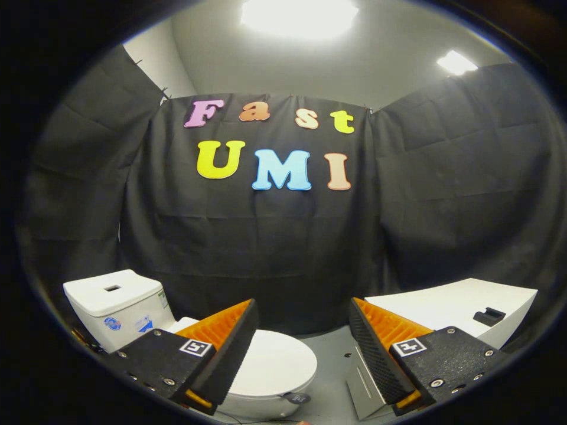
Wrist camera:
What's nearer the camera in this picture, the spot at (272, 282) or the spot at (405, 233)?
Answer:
spot at (405, 233)
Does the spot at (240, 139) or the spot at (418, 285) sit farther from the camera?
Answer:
spot at (240, 139)
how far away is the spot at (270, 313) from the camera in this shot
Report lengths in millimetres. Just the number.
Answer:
1058
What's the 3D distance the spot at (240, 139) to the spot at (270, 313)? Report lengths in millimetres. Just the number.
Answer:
1376
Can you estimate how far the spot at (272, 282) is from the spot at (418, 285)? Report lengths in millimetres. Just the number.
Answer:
864
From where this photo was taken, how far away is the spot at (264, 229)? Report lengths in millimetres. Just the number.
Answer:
1159
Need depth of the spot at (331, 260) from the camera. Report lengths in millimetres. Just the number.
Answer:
1170
